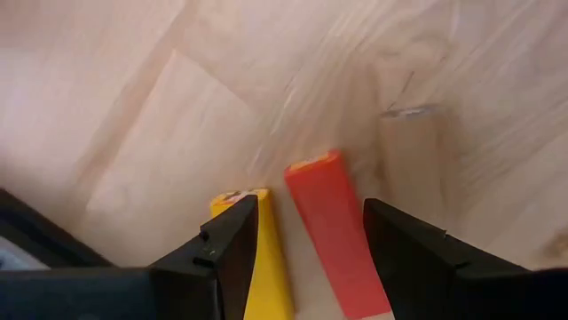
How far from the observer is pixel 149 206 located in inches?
5.40

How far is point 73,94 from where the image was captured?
124mm

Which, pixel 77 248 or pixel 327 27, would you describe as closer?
pixel 327 27

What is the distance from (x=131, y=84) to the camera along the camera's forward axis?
120mm

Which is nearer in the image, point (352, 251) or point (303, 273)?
point (352, 251)

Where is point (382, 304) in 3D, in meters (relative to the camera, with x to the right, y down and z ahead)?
(0.040, 0.059, 0.119)

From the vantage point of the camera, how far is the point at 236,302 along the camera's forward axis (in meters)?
0.08

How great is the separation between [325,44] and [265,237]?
0.08 m

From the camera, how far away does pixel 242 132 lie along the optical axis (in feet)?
0.40

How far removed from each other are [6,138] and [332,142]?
0.497 ft

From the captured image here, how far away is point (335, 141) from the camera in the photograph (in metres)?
0.12

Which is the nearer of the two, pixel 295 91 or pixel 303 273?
pixel 295 91

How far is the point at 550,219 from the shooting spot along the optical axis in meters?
0.12

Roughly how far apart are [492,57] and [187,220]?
0.465 ft

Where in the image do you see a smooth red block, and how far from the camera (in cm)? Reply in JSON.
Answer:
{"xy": [336, 233], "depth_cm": 11.3}

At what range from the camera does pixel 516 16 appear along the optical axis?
97 millimetres

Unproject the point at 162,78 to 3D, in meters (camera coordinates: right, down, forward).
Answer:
(-0.051, -0.034, 0.117)
